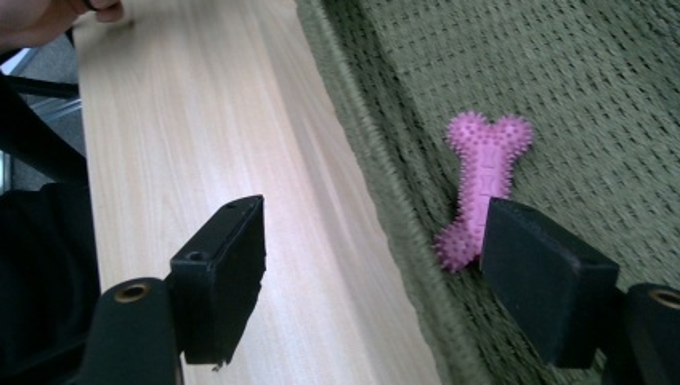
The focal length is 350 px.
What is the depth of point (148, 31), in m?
0.382
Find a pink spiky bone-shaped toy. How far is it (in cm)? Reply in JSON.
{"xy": [483, 183], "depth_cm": 23.1}
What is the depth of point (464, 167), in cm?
24.7
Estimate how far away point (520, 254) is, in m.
0.085
